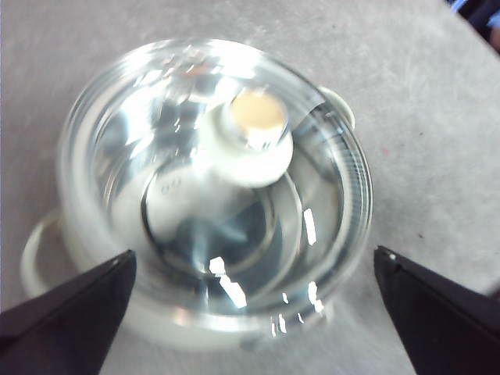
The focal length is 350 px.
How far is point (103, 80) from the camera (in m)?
0.274
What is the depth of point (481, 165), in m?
0.592
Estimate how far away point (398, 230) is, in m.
0.477
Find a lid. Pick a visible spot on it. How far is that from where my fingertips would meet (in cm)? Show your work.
Where the fingertips would meet: at (255, 259), depth ≈ 13.3 cm
Lid: at (207, 162), depth ≈ 24.3 cm
Ahead = object depth − fingertip depth = 24.3 − 13.3 = 11.0 cm
Right of the fingertips ≈ -3.3 cm
Down from the fingertips ≈ -4.5 cm
Total distance = √(ahead² + right² + down²) = √(11.0² + (-3.3)² + (-4.5)²) = 12.3 cm
